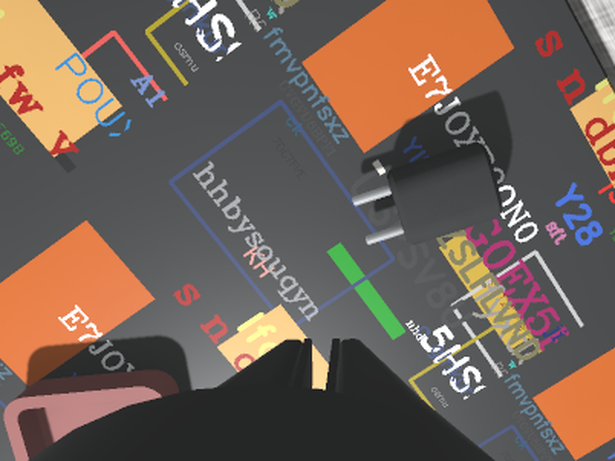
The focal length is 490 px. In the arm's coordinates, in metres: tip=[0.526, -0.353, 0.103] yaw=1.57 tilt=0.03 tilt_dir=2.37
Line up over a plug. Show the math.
Plug: at (439, 195)
Spot straight below the gripper: (339, 225)
Gap right in the picture ~ 0.043 m
Gap up in the picture ~ 0.018 m
Picture right, in the arm's axes = (cos(yaw), sin(yaw)) = (cos(1.57), sin(1.57)) = (0.001, 1.000)
Picture up, in the arm's axes = (-sin(yaw), cos(yaw)) = (-1.000, 0.001)
Move = gap right * picture right + gap up * picture up = 0.043 * (0.001, 1.000) + 0.018 * (-1.000, 0.001) = (-0.018, 0.043) m
New position = tip + move = (0.526, -0.353) + (-0.018, 0.043) = (0.508, -0.310) m
Length of the move = sqrt((-0.018)**2 + 0.043**2) = 0.047 m
Lined up to begin with (within 0.02 m)? 0.047 >= 0.02, so no
